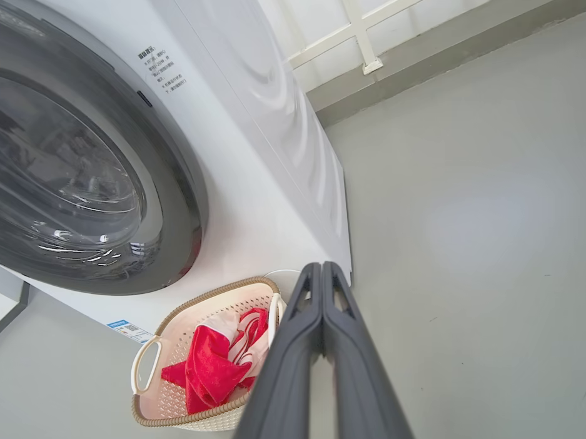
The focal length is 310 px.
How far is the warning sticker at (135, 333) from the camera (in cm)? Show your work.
Actual span ≈ 9.9 cm
Edges: (114, 322), (148, 340)
Apparent span = √((148 - 114)² + (340 - 322)²) = 38 px
Depth = focal length · actual span / apparent span = 310 · 9.9 / 38 = 80.8 cm
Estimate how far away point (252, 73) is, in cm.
49.0
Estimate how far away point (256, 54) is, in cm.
53.5
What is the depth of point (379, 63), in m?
1.186
